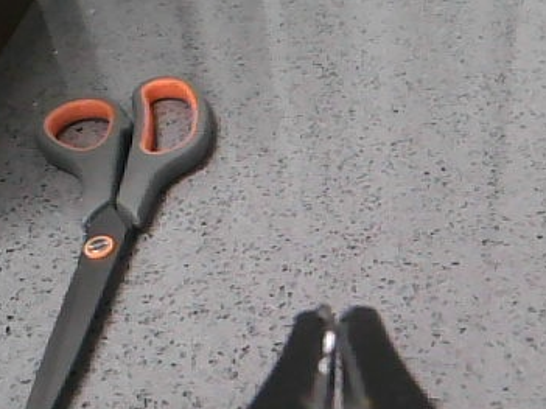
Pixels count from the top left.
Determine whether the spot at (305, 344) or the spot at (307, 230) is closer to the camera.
The spot at (305, 344)
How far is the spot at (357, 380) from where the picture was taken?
91 millimetres
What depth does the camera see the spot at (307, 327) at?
106 millimetres
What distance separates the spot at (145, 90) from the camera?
369 millimetres
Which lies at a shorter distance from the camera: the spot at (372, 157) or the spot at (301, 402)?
The spot at (301, 402)
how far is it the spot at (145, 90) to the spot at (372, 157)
117 millimetres
